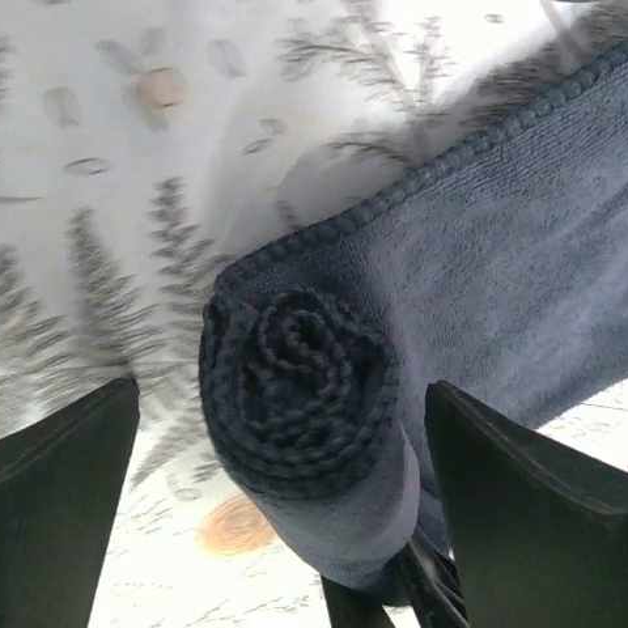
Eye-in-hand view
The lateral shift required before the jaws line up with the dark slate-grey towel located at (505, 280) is 3 in to the right.
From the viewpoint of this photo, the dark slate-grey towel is 7 in away.
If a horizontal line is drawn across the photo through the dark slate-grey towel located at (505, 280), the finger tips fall below it.
